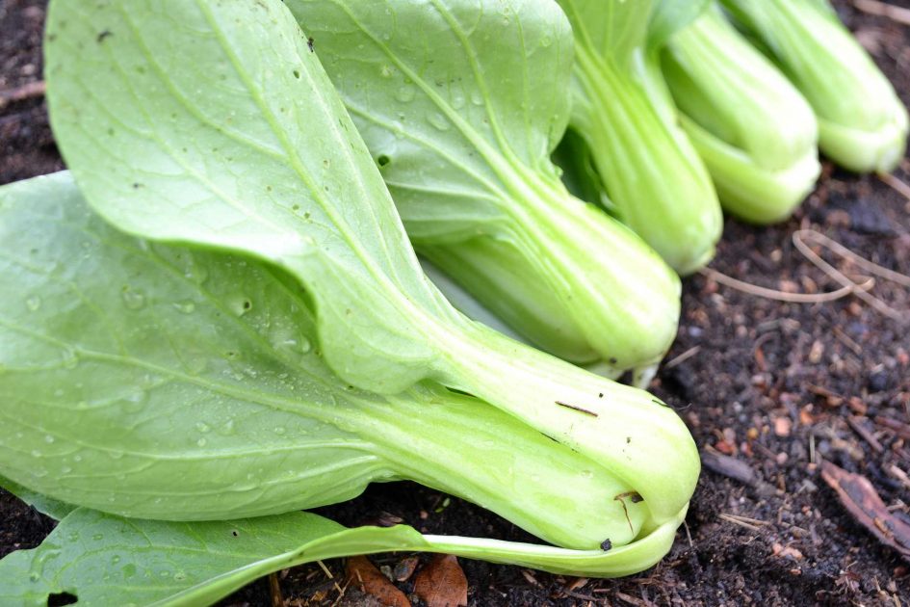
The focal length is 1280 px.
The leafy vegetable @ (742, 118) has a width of 50 millimetres.
